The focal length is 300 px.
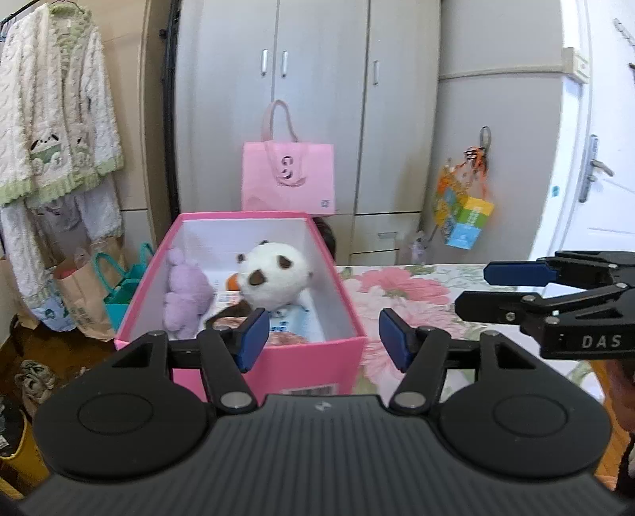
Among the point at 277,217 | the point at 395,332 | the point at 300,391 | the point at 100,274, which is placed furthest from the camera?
the point at 100,274

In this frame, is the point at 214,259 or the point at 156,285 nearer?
the point at 156,285

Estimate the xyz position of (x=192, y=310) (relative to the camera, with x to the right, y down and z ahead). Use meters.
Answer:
(-0.158, 0.081, 0.335)

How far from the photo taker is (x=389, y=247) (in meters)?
1.384

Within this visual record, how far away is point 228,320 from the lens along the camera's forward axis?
0.294 meters

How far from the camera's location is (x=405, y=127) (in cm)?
114.0

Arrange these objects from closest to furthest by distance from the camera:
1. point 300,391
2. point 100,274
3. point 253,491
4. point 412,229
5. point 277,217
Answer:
point 253,491, point 300,391, point 277,217, point 100,274, point 412,229

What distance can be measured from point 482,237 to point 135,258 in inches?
56.49

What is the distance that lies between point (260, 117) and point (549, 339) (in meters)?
1.054

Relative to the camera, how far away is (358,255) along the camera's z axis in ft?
4.450

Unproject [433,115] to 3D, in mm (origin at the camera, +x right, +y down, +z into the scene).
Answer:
(495, -568, 1147)

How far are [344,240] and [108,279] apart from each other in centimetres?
99.4

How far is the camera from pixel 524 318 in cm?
12.3

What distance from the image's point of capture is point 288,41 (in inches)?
34.35

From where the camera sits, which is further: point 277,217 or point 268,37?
point 268,37

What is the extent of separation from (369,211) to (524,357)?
1.222 m

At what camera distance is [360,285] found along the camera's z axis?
491 millimetres

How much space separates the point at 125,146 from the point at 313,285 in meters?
1.044

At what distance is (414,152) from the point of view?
3.942ft

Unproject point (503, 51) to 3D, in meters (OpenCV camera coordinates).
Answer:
(0.626, -0.661, 0.704)

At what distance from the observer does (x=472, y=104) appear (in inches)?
37.03

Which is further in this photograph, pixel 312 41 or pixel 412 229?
pixel 412 229

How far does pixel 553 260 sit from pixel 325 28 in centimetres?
108.7
